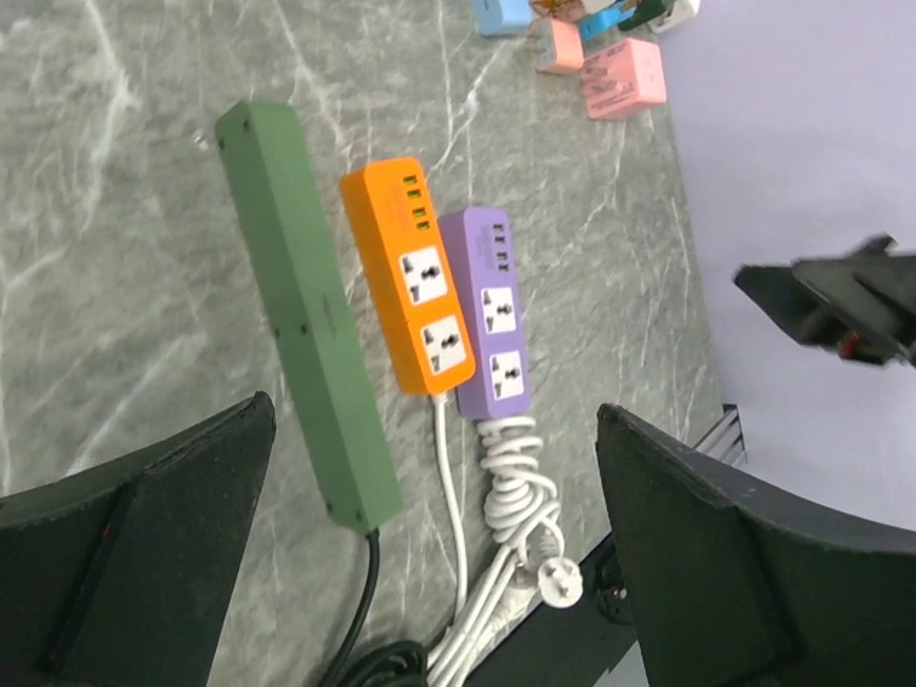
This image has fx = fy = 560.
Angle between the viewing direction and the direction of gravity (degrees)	43°
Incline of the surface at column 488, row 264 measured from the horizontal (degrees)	3°
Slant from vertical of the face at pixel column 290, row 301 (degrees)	3°
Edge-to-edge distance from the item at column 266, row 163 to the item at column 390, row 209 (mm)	47 millimetres
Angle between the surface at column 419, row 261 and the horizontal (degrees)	1°
